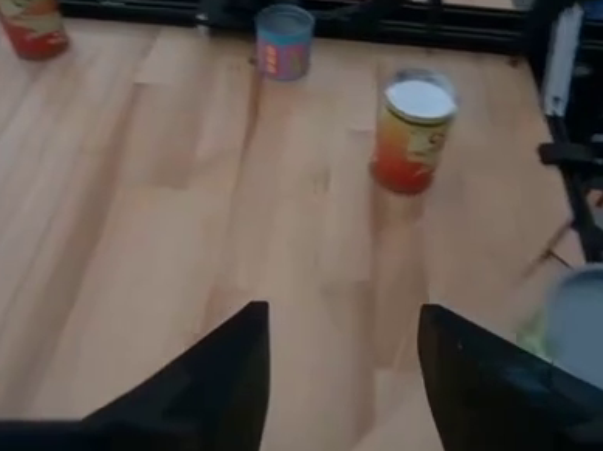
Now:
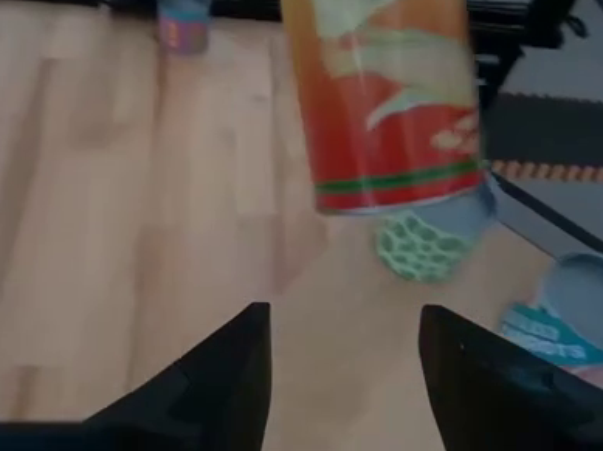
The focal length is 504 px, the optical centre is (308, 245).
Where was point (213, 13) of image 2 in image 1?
[316, 34]
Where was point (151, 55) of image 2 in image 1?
[246, 81]
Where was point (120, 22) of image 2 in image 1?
[218, 44]
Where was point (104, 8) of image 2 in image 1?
[202, 30]
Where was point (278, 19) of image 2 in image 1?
[388, 42]
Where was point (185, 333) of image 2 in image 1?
hidden
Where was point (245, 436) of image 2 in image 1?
on the gripper
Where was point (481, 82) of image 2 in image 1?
out of view
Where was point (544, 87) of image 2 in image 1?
out of view
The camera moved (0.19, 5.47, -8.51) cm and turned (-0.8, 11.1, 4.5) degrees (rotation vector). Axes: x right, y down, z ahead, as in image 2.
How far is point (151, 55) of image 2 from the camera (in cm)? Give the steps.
Same point in image 1: (246, 81)
Lens distortion: small
Without the rotation = (246, 81) rotated by (0.8, -11.1, -4.5) degrees = (129, 75)
Disparity in x = 129 - 151 = -22 px
Pixels from centre = 129 - 308 = -179 px
Depth = (focal length × move right - pixels from centre × move ahead) / disparity = (504 × 0.19 - (-179) × (-8.51)) / (-22) = (95.76 - 1523.29) / (-22) = -1427.53 / (-22) = 64.9 cm
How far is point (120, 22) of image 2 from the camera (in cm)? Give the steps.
Same point in image 1: (218, 44)
Lens distortion: small
Without the rotation = (218, 44) rotated by (0.8, -11.1, -4.5) degrees = (94, 36)
Disparity in x = 94 - 120 = -26 px
Pixels from centre = 94 - 308 = -214 px
Depth = (focal length × move right - pixels from centre × move ahead) / disparity = (504 × 0.19 - (-214) × (-8.51)) / (-26) = (95.76 - 1821.14) / (-26) = -1725.38 / (-26) = 66.4 cm
